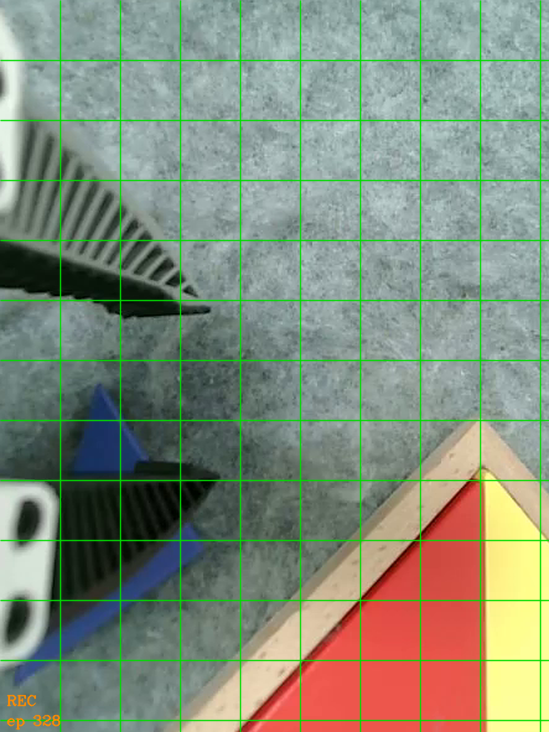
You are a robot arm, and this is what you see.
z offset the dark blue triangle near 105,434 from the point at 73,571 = 5.1 centimetres
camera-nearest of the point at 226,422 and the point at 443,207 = The point at 226,422
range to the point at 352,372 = 15.1 centimetres
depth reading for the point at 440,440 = 15.1 centimetres
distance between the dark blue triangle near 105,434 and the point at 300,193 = 8.4 centimetres
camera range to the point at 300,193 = 16.0 centimetres
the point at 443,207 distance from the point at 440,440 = 7.0 centimetres
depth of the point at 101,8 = 16.4 centimetres
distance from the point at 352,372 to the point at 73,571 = 8.9 centimetres
